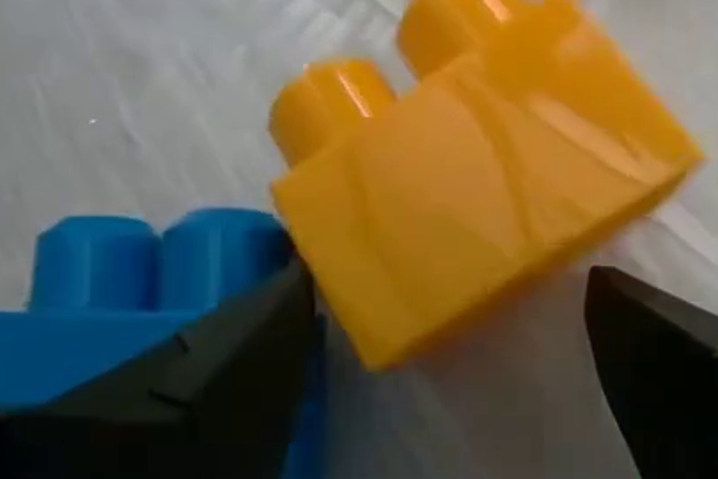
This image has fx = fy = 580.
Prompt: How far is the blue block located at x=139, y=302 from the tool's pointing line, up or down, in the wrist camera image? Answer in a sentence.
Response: Offset is 0.4 centimeters down.

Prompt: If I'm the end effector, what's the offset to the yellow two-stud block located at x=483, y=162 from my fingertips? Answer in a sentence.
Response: The move is 0.3 centimeters to the right, 2.6 centimeters up and 0.4 centimeters back.

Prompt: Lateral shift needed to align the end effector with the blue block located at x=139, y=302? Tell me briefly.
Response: Looks like 6.2 centimeters to the left.

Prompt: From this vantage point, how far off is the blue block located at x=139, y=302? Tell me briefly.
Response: Estimated at 11.3 centimeters.

